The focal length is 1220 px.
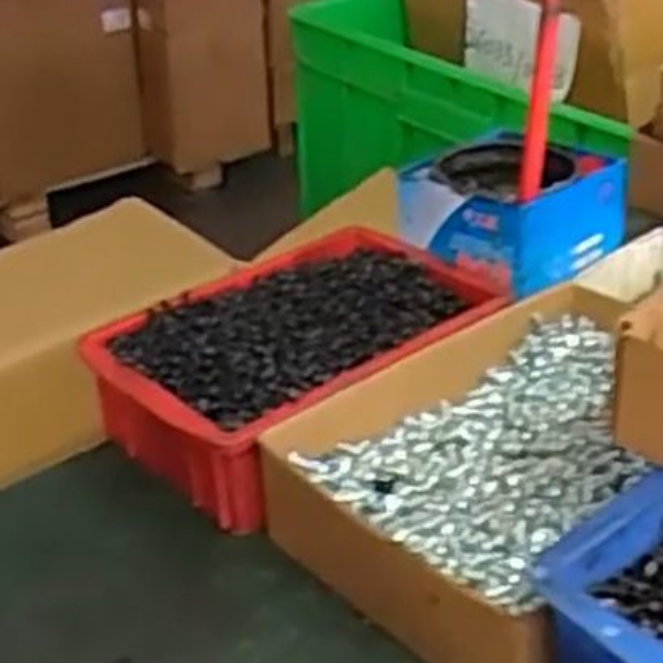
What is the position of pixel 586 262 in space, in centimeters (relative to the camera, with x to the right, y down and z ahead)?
(14.3, -3.8, 68.1)

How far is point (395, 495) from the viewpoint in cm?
55.7

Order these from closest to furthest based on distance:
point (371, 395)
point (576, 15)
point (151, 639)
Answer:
point (151, 639)
point (371, 395)
point (576, 15)

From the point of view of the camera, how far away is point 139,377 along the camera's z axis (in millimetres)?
590

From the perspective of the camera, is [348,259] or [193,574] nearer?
[193,574]

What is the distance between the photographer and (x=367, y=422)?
0.582 meters

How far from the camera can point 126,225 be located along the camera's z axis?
114.3 centimetres

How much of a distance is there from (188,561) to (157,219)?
64.7 cm

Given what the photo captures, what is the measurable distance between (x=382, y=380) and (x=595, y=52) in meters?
0.665

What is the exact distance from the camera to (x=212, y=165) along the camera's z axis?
9.646 ft

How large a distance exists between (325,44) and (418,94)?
5.27 inches

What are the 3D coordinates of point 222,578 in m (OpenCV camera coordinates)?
(-0.048, 0.110, 0.561)

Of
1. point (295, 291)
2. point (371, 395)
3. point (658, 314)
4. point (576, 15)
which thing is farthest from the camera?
point (576, 15)

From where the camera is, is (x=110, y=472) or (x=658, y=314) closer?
(x=658, y=314)

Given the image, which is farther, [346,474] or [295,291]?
[295,291]

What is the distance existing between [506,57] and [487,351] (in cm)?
65.4

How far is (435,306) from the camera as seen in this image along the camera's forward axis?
0.645m

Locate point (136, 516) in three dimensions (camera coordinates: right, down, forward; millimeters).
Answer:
(-92, 88, 597)

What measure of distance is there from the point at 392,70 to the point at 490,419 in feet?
1.957

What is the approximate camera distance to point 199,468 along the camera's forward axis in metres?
0.580

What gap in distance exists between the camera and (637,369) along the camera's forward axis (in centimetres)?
45.3

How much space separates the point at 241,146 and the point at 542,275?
2283mm

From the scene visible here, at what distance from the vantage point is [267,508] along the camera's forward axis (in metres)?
0.564
